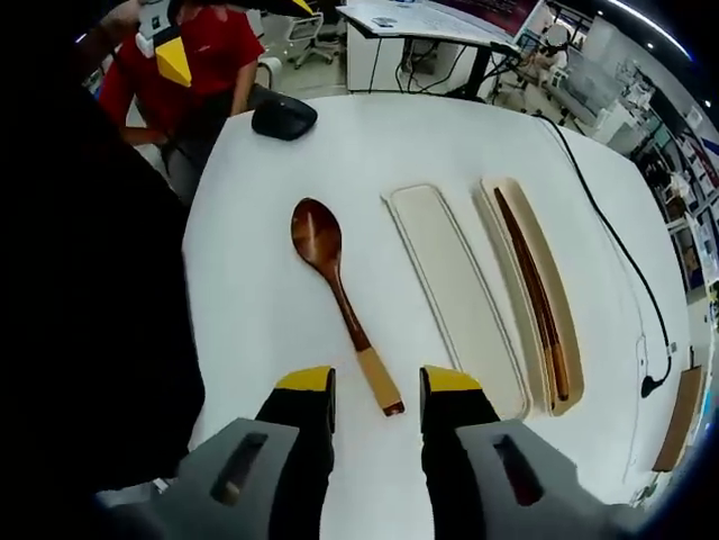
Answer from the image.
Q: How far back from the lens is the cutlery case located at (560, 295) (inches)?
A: It's roughly 6.8 in from the lens.
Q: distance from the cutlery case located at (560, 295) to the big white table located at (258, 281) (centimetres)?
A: The distance is about 27.3 cm.
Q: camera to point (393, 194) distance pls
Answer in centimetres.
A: Maybe 22.0 cm.
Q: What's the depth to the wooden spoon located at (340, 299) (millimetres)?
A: 176 mm from the camera.
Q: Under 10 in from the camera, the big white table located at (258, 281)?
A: yes
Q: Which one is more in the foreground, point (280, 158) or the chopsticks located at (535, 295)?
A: The chopsticks located at (535, 295) is nearer.
